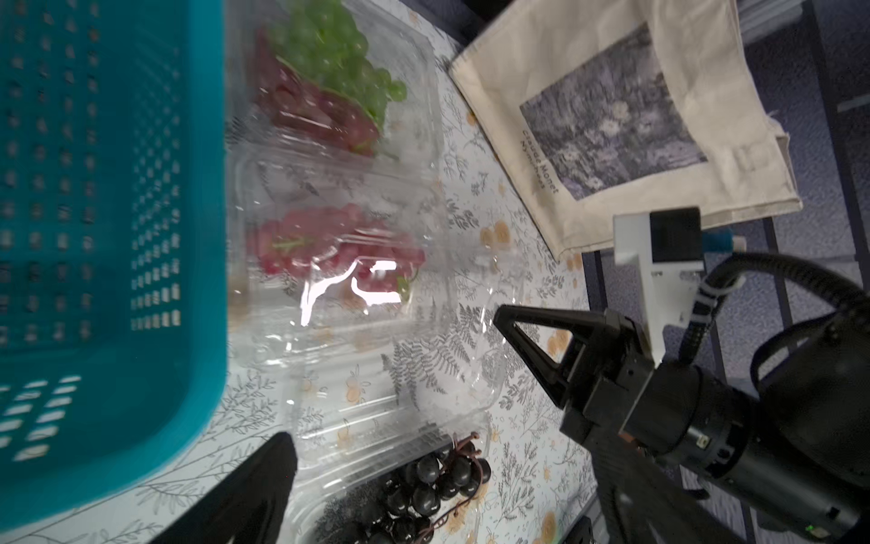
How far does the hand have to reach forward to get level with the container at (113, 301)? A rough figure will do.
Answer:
4 in
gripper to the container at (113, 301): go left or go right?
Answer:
Left
